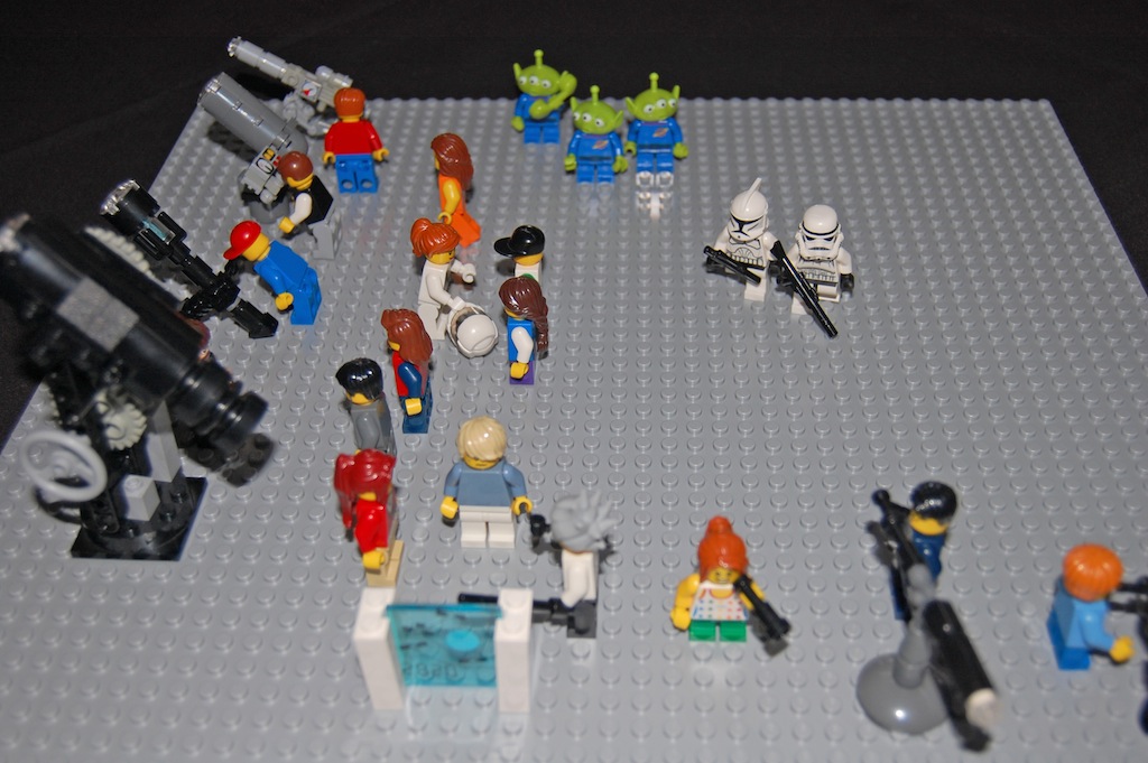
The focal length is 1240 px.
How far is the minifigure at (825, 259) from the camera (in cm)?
42.9
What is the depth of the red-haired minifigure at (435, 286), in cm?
42.4
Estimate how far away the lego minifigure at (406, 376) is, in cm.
38.7
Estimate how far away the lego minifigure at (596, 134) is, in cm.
49.9
